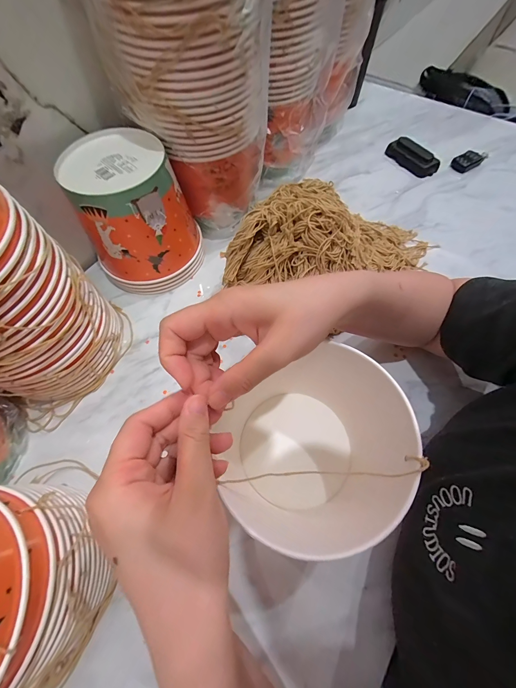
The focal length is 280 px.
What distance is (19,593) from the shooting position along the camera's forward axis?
19.1cm

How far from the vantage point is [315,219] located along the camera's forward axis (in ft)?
1.094

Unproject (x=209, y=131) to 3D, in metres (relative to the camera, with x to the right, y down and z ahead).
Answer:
(-0.060, -0.259, 0.343)

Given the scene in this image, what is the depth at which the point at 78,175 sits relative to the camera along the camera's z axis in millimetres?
331

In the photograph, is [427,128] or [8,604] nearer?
[8,604]

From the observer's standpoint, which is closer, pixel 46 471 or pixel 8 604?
pixel 8 604

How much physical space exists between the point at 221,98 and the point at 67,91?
0.632 ft

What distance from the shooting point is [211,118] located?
0.333 m

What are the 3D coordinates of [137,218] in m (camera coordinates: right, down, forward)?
(-0.146, -0.152, 0.341)

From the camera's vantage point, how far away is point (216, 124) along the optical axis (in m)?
0.340

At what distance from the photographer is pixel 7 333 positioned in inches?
9.91

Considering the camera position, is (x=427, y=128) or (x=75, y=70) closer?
(x=75, y=70)

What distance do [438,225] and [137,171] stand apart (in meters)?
0.485

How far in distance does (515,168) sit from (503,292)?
0.489 m

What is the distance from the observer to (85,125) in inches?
14.58

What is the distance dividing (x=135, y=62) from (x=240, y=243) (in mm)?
207

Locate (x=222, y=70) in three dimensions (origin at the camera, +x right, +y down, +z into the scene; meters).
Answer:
(-0.038, -0.292, 0.300)

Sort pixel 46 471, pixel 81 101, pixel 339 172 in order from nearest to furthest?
1. pixel 46 471
2. pixel 81 101
3. pixel 339 172

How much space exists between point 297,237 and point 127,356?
0.281 m

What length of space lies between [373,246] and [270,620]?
47.0 cm

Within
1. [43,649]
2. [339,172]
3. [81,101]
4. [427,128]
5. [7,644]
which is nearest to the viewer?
[7,644]

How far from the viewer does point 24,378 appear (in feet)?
0.996

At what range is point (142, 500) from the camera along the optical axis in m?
0.146
